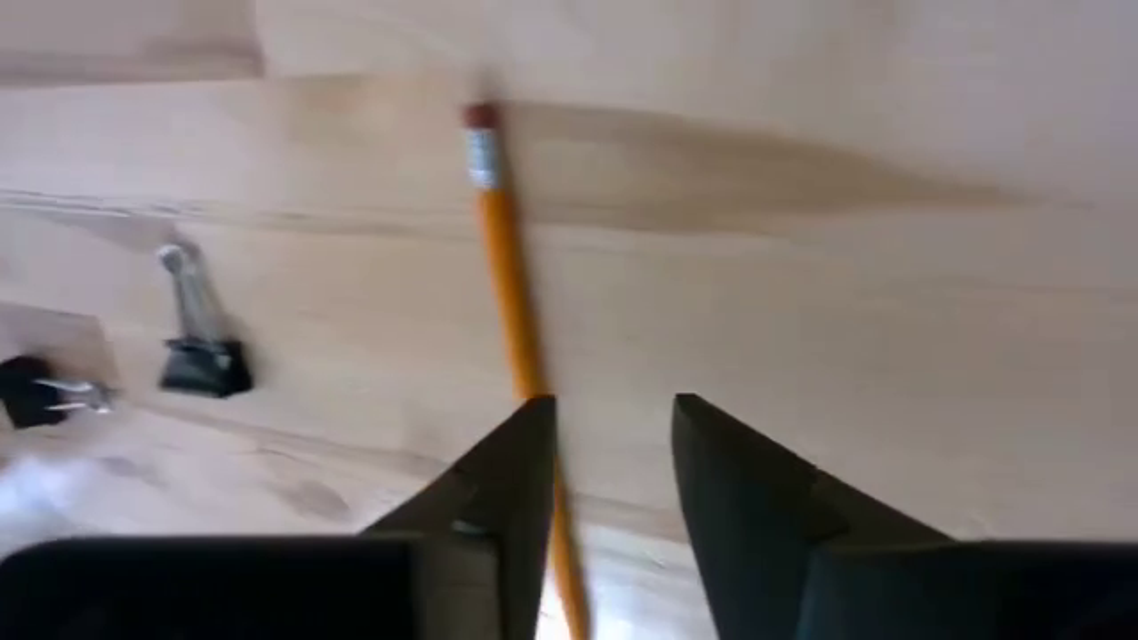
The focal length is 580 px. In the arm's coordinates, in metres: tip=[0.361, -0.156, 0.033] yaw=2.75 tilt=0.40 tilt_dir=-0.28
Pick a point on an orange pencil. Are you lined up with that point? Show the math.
Orange pencil: at (480, 116)
Spot straight below the gripper: (681, 337)
Offset right in the image ≈ -0.054 m
Offset up in the image ≈ 0.053 m
Image right, in the arm's axes = (cos(yaw), sin(yaw)) = (cos(2.75), sin(2.75)) = (-0.924, 0.382)
Image up, in the arm's axes = (-sin(yaw), cos(yaw)) = (-0.382, -0.924)
Move = offset right · image right + offset up · image up = -0.054 · (-0.924, 0.382) + 0.053 · (-0.382, -0.924) = (0.030, -0.070) m
Goal = tip + move = (0.361, -0.156) + (0.030, -0.070) = (0.391, -0.226) m
Length of the move = √(0.030² + (-0.070)²) = 0.076 m
Lined up (within 0.02 m)? 0.076 ≥ 0.02, so no
